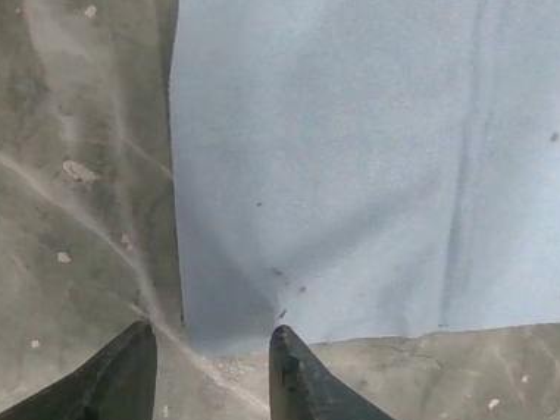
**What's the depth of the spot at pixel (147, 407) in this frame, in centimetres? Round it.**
13 centimetres

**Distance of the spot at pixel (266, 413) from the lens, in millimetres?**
165 millimetres

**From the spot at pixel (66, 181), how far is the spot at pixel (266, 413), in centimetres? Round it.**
8 centimetres

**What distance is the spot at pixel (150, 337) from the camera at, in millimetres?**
137 millimetres

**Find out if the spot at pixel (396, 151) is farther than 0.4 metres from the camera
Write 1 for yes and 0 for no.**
0

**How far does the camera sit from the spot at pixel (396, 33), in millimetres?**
140 millimetres

